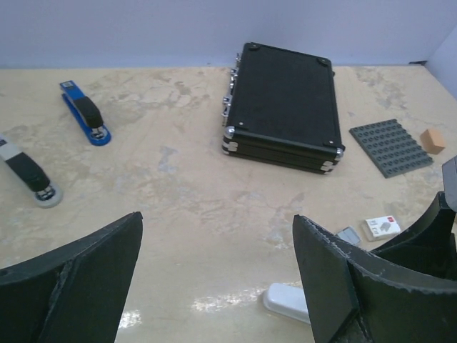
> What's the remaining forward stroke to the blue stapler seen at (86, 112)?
29.1 cm
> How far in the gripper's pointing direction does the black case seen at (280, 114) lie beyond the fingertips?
33.1 cm
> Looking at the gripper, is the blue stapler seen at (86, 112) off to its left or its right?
left
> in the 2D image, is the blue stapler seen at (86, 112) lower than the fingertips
no
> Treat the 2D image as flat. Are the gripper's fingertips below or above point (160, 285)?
above
